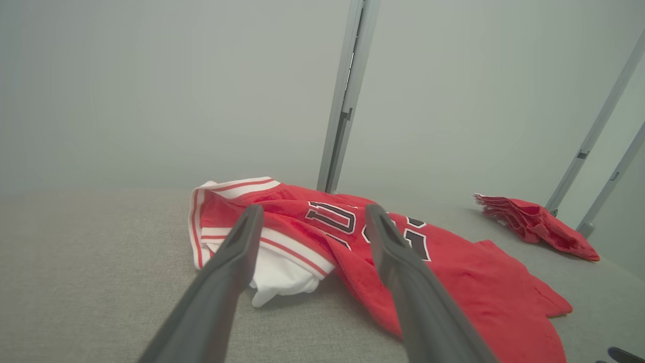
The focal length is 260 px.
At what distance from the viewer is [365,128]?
0.77 meters

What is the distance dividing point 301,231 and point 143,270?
0.16 m

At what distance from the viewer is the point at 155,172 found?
66.9 centimetres

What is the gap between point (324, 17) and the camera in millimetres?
624

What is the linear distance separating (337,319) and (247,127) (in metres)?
0.57

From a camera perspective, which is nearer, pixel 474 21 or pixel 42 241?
pixel 42 241

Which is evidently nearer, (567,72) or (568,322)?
(568,322)

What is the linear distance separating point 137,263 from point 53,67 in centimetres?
58.5

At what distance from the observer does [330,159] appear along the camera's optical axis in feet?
2.57

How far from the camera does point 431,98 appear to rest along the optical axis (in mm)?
773

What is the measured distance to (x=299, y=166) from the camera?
76.3 cm

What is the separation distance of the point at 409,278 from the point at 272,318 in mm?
188

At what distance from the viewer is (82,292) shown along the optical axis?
8.23 inches

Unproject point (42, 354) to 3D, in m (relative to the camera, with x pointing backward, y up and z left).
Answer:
(-0.159, -0.122, 0.198)

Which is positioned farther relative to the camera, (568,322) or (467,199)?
(467,199)

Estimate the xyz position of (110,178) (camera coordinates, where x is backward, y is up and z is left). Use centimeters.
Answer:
(-64.6, 0.9, 55.1)

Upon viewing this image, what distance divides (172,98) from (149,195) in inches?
12.92

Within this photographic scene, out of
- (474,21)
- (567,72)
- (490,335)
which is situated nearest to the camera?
(490,335)

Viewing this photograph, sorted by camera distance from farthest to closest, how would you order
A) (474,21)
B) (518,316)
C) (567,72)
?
(567,72) > (474,21) > (518,316)

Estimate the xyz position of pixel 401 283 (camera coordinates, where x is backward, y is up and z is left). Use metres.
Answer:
(-0.072, -0.029, -0.022)

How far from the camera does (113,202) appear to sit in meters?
0.35

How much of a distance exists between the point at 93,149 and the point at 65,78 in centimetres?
16.4

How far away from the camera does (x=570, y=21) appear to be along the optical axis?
0.78m
